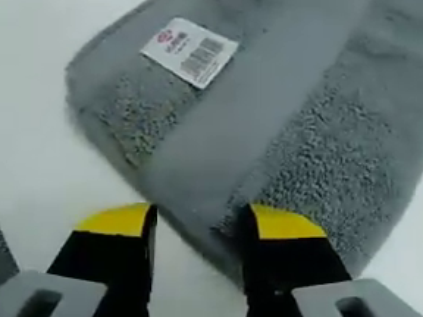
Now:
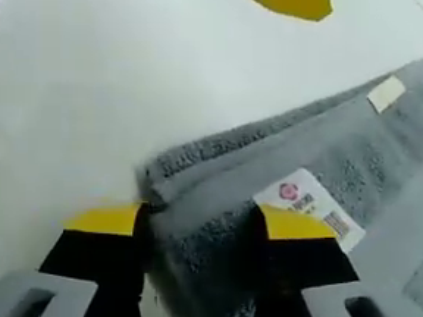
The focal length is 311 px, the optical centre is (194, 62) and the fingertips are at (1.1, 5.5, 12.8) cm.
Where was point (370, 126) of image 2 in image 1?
out of view
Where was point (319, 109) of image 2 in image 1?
out of view
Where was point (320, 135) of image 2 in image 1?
out of view
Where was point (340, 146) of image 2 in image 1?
out of view
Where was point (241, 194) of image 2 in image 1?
[128, 52]
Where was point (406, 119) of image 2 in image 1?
out of view
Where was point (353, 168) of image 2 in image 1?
[226, 3]
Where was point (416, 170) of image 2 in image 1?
out of view
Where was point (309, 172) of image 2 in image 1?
[182, 18]
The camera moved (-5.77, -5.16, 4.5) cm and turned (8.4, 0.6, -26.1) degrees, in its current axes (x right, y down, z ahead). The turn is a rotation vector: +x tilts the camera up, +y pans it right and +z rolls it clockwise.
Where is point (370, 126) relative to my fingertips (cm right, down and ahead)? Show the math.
Same point in image 1: out of view, so can't triangulate
Depth ≈ 16.2 cm
Right of the camera ≈ 10.6 cm
Down from the camera ≈ 3.9 cm
From the fingertips = (right, down, depth) - fingertips = (10.6, 3.9, 16.2) - (1.1, 5.5, 12.8) = (9.5, -1.6, 3.4) cm
If I closed now, would that point be between the fingertips? no
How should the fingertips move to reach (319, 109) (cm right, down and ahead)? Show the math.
Same point in image 1: out of view, so can't triangulate
Depth ≈ 17.4 cm
Right of the camera ≈ 7.5 cm
Down from the camera ≈ 2.8 cm
From the fingertips = (right, down, depth) - fingertips = (7.5, 2.8, 17.4) - (1.1, 5.5, 12.8) = (6.4, -2.7, 4.6) cm
If I closed now, would that point be between the fingertips? no
